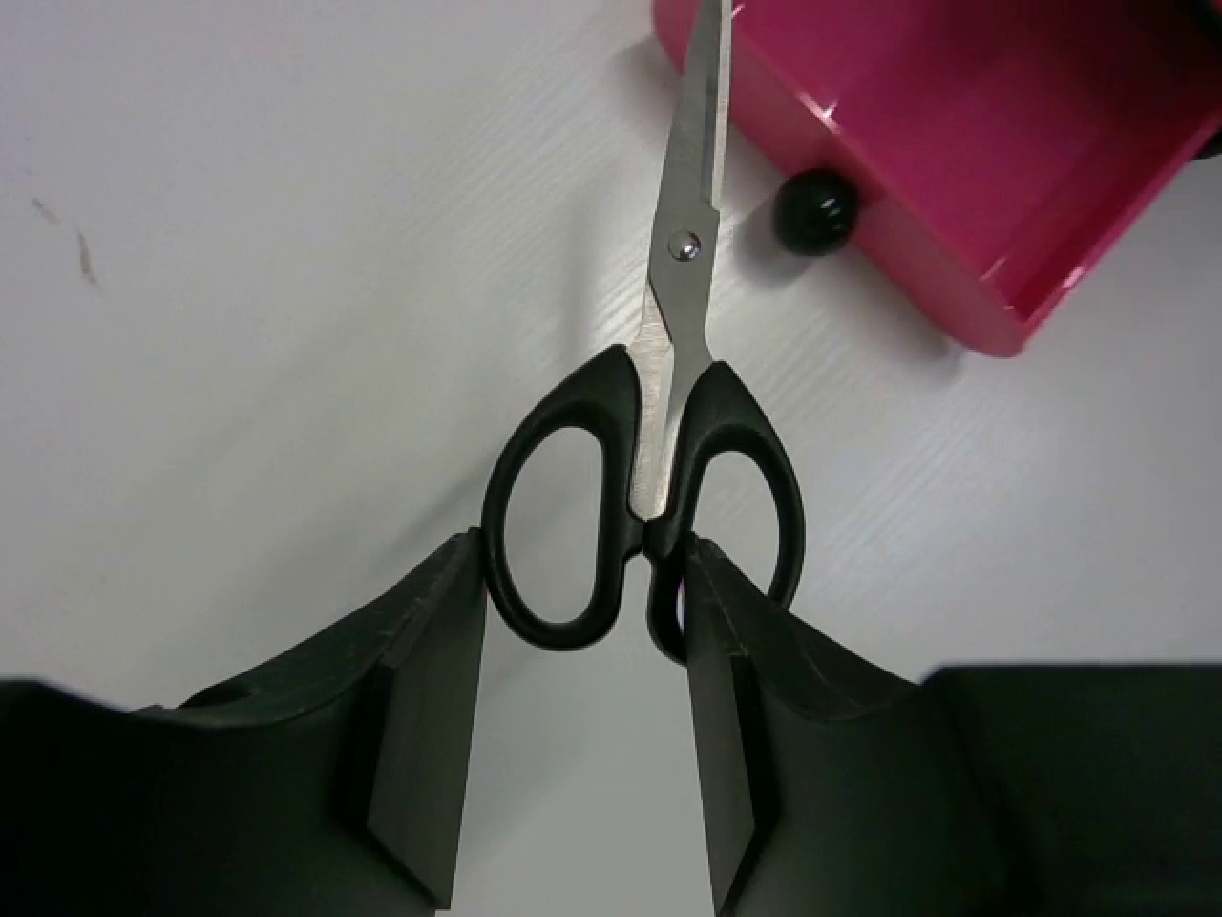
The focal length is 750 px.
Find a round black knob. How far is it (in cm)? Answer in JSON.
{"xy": [816, 201], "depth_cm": 25.4}
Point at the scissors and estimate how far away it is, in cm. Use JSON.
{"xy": [659, 438], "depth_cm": 15.1}
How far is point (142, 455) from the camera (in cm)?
25.8
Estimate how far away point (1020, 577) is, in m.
0.305
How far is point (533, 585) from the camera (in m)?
0.278
